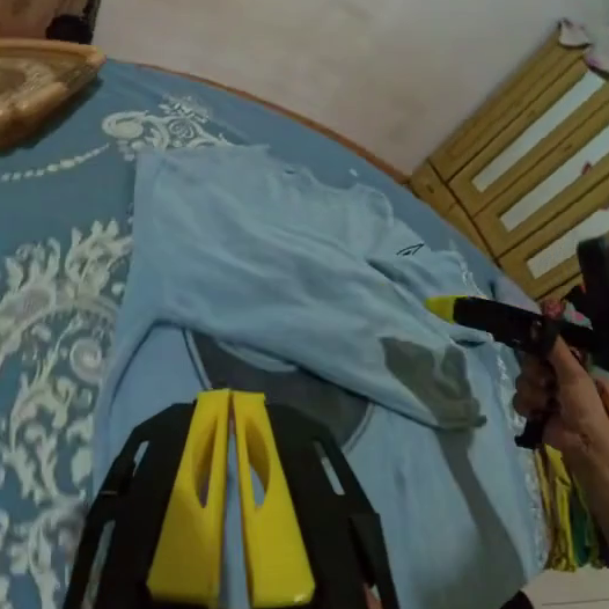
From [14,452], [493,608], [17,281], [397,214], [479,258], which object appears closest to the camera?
[14,452]

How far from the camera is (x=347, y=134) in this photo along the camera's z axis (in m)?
2.449

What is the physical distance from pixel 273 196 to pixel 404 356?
0.987ft

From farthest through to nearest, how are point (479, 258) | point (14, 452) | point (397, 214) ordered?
point (479, 258) → point (397, 214) → point (14, 452)

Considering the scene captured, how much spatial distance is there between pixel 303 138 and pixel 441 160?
2.266 m

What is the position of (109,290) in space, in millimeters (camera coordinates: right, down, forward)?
(-176, -23, 269)

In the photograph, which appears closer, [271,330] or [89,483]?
[89,483]

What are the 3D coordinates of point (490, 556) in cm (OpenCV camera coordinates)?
(31.6, 34.5, 36.3)

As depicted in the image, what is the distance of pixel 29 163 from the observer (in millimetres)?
304

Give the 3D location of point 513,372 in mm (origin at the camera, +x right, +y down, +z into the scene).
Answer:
(552, 133, 768)

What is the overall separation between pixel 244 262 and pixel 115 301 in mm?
149

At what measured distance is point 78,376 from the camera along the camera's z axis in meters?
0.207

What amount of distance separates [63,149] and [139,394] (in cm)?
36.2

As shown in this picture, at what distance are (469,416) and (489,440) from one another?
0.110 meters

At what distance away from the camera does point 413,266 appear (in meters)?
0.611

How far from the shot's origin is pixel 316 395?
338mm

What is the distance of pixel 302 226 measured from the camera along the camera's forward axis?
497mm

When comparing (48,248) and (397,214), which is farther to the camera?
(397,214)

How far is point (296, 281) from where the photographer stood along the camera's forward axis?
382 millimetres

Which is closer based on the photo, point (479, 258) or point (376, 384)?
point (376, 384)

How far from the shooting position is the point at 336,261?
0.431 m

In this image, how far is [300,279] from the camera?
386mm

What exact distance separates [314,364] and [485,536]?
0.389m
